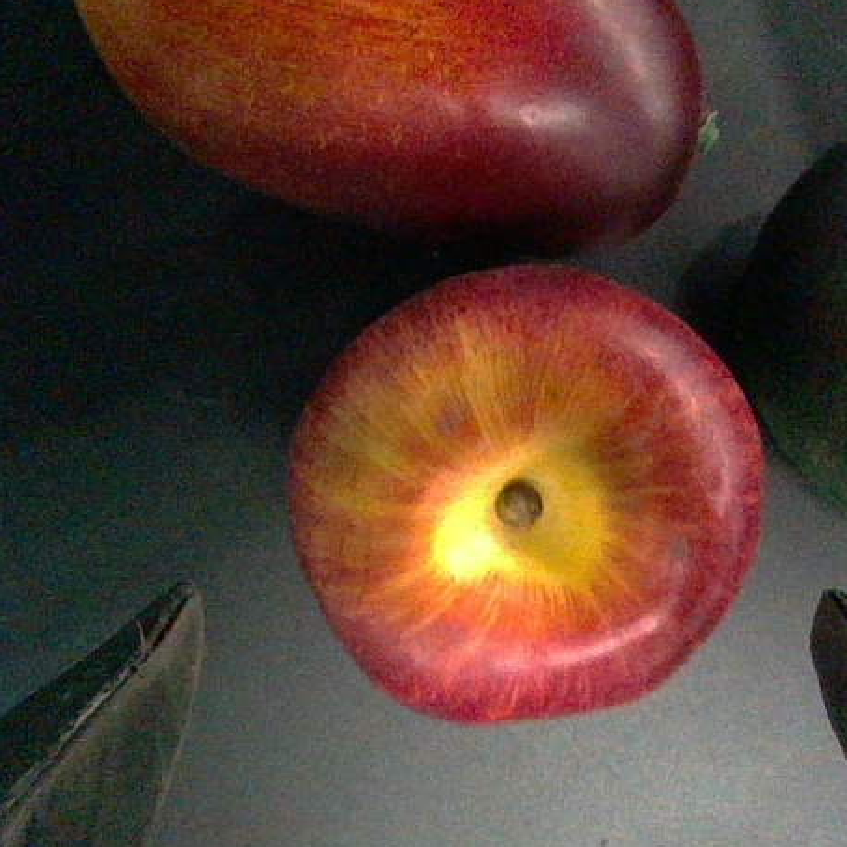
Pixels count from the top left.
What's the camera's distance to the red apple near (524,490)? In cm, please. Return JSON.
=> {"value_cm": 10.0}
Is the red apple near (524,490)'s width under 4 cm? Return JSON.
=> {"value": false}
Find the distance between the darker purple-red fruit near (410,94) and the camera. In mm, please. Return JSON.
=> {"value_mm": 100}
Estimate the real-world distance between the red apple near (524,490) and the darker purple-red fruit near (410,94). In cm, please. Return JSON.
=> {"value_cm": 5.6}
